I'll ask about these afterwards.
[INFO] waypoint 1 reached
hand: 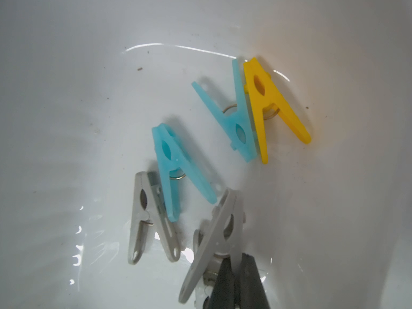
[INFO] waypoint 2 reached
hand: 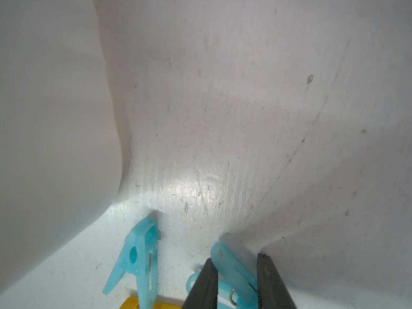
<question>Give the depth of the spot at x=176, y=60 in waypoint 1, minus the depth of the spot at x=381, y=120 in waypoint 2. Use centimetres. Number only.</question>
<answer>4.8</answer>
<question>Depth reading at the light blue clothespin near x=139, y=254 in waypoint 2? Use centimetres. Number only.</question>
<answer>9.3</answer>
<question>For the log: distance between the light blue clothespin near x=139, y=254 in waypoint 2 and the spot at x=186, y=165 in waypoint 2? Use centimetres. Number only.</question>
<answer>5.0</answer>
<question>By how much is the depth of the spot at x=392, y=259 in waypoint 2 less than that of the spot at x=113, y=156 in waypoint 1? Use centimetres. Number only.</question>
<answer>4.4</answer>
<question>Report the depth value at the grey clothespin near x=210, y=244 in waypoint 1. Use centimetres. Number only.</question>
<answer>8.8</answer>
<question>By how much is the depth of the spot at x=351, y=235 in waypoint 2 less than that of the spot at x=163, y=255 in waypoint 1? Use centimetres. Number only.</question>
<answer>4.3</answer>
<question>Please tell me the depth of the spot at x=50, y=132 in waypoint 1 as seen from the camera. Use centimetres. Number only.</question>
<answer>11.6</answer>
